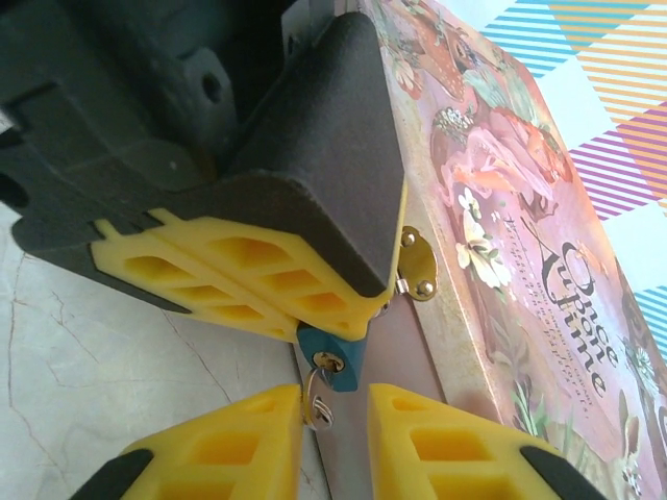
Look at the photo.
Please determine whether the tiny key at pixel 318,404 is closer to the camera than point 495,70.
Yes
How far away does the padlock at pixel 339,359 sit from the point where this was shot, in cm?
~9.1cm
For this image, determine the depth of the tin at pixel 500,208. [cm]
~16.1cm
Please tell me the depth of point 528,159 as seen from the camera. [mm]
~200mm
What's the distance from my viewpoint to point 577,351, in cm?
~15.8cm
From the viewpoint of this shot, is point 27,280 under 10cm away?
No
